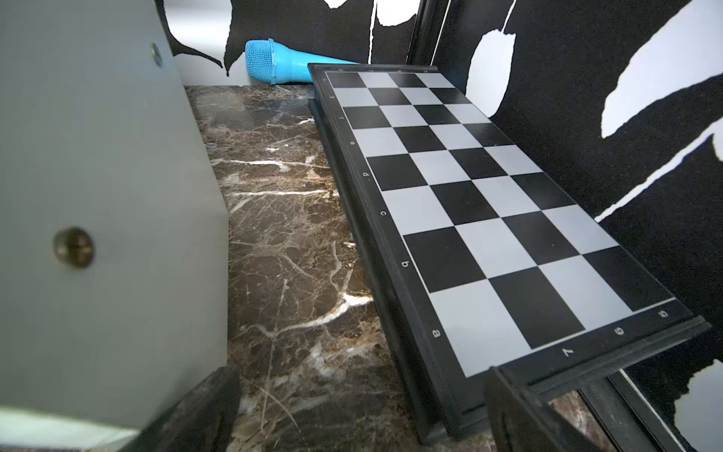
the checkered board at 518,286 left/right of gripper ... Right
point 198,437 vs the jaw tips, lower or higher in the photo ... Lower
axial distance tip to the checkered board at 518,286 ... 2.4in
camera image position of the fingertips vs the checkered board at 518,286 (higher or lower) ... Lower
